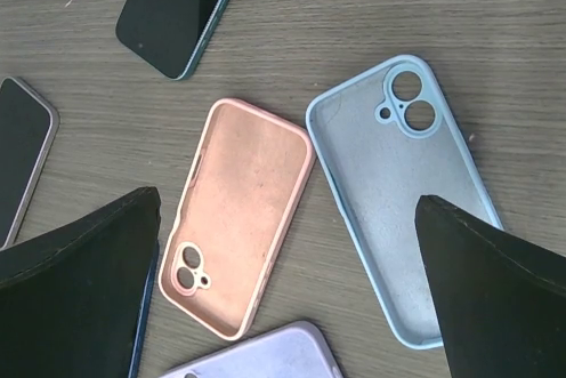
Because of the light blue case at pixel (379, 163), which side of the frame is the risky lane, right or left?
right
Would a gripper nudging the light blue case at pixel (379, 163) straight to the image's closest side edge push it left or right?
right
